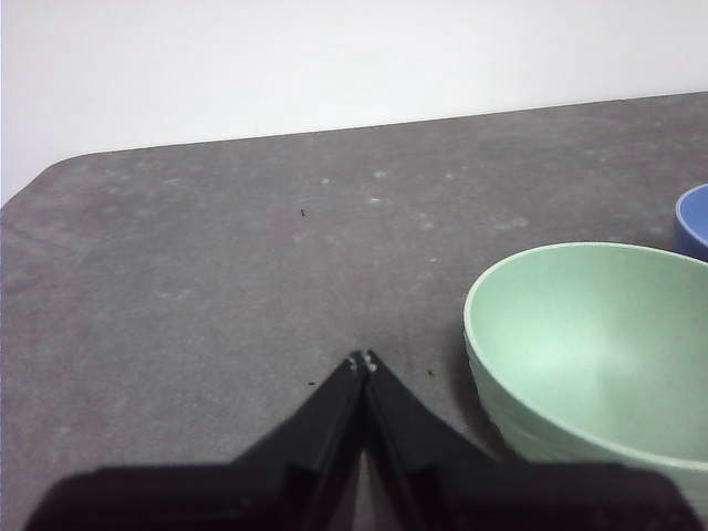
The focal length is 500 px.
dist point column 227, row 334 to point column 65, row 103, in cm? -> 55.1 centimetres
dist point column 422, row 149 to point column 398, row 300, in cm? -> 34.6 centimetres
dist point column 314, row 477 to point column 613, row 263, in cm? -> 26.7 centimetres
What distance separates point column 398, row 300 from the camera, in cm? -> 38.7 centimetres
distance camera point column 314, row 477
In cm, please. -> 7.2 centimetres
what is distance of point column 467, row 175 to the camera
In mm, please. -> 589 millimetres
